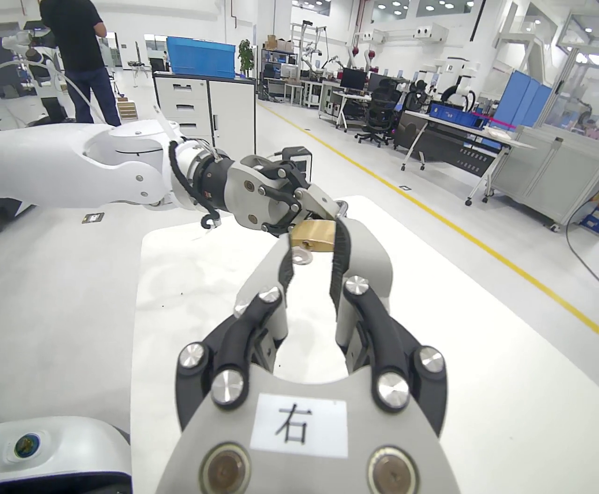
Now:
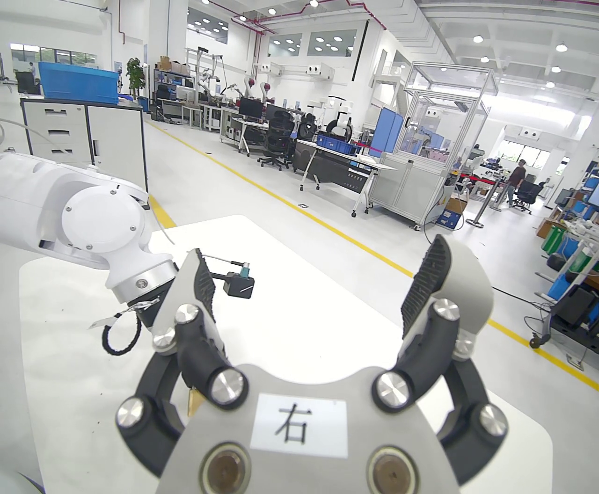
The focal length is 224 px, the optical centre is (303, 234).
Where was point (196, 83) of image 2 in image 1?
[299, 58]
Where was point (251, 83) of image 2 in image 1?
[354, 52]
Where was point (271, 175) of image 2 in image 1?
[368, 152]
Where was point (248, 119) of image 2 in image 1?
[349, 92]
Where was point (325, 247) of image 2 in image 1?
[431, 239]
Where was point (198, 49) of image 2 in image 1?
[303, 23]
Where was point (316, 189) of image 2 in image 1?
[420, 169]
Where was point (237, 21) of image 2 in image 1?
out of view
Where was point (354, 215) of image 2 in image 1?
[468, 203]
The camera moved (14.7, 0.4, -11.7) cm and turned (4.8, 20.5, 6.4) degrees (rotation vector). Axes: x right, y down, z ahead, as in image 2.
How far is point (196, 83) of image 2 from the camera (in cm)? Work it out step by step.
Same point in image 1: (299, 58)
Lens distortion: too large to triangulate
Depth by eye ≈ 525.1 cm
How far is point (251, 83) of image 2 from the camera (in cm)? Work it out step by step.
Same point in image 1: (354, 52)
Lens distortion: too large to triangulate
Depth by eye ≈ 601.7 cm
